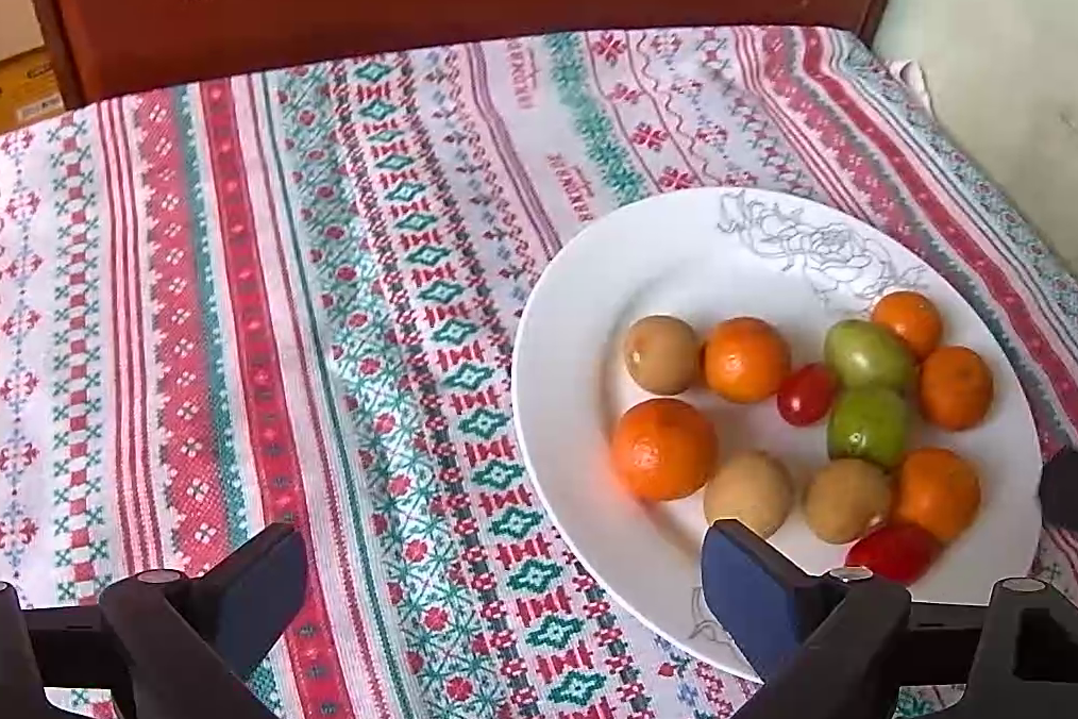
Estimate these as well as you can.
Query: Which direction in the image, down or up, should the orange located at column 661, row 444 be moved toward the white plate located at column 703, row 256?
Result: up
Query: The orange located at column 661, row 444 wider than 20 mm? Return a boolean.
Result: true
